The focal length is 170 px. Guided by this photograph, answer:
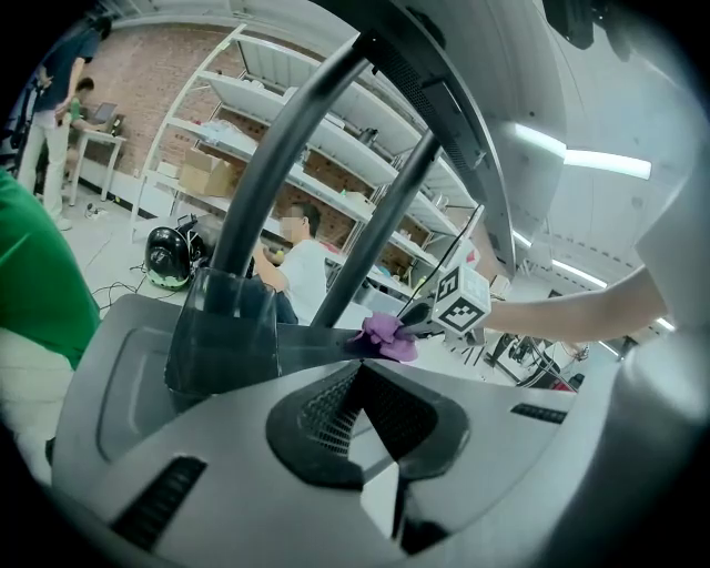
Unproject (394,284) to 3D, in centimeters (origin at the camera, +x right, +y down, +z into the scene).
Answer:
(35.5, 4.2, 161.1)

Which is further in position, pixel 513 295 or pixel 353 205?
pixel 513 295

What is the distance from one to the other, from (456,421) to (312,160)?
198.3cm

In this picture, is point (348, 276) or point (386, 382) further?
point (348, 276)

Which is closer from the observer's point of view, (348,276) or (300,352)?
(300,352)

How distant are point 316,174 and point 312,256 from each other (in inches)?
49.92

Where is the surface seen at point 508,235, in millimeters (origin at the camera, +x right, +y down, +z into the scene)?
(352, -104, 307)

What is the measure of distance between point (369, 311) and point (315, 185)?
111.3 cm

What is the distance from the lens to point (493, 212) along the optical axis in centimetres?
27.9

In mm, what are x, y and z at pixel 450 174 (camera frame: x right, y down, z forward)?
(897, -1020, 1343)

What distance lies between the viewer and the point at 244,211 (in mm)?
166

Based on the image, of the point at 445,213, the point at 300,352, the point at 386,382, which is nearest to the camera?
the point at 386,382

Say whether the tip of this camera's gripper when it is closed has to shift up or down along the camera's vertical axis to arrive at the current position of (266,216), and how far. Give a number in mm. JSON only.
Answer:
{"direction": "up", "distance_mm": 134}

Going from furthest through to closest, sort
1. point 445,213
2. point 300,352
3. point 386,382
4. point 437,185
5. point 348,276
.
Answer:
1. point 445,213
2. point 437,185
3. point 348,276
4. point 300,352
5. point 386,382

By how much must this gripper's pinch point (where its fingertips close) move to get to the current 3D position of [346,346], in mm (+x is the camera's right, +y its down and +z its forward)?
(-28, 68, 184)

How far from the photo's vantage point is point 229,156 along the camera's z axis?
1153 mm

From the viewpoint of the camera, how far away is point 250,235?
0.183 meters

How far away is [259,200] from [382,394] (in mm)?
221

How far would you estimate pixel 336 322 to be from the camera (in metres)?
0.334

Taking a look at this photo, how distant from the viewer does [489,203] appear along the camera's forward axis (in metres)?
0.260

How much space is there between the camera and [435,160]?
258mm

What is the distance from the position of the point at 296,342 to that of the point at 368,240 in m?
0.207

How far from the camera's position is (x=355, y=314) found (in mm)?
1329

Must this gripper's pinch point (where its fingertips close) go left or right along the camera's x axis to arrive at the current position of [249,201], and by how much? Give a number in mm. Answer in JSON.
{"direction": "left", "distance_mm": 134}

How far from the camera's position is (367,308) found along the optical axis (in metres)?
1.521

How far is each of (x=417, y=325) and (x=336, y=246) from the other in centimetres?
174.2

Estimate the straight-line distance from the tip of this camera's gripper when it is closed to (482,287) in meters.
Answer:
0.220
